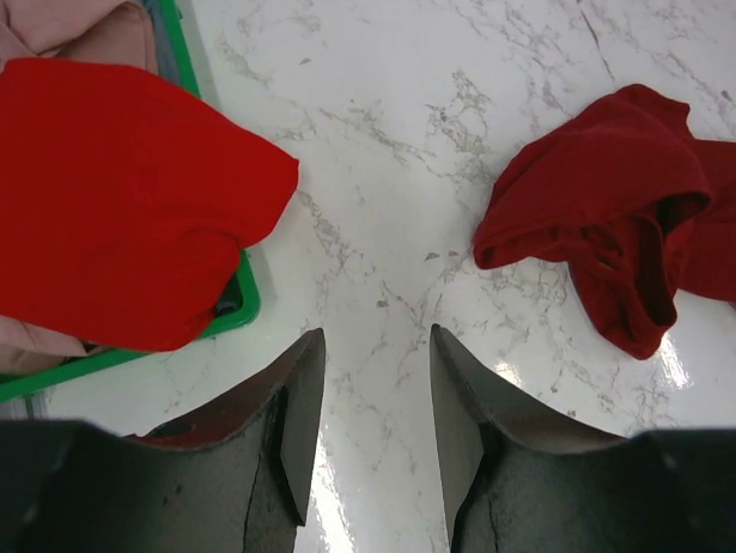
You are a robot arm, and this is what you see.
[request] So how far away from us is the spot at pixel (539, 304) in this picture? (Unit: centimeters) No need to be exact. Number only.
[reply] 42
[request] How far off is the spot at pixel (24, 338) from whoever took this picture? (Unit: centimeters) No need to be exact. Number only.
[reply] 32
[request] Not the pixel distance, the real one: how far is the spot at pixel (596, 206) from the spot at pixel (24, 338)? (Unit: centimeters) No need to be exact. Number only.
[reply] 42
[request] Estimate the camera's range to the spot at pixel (244, 43). (Unit: centimeters) No need to be exact. Number only.
[reply] 46
[request] Estimate depth: the spot at pixel (596, 206). (Unit: centimeters) No need to be exact. Number only.
[reply] 36
[request] Tell me the distance from the viewpoint to the spot at pixel (650, 180). (Unit: centimeters) No need to be exact. Number only.
[reply] 36
[request] how far away is the spot at pixel (352, 14) from the camera in this shot
(Unit: centimeters) No need to be exact. Number only.
[reply] 47
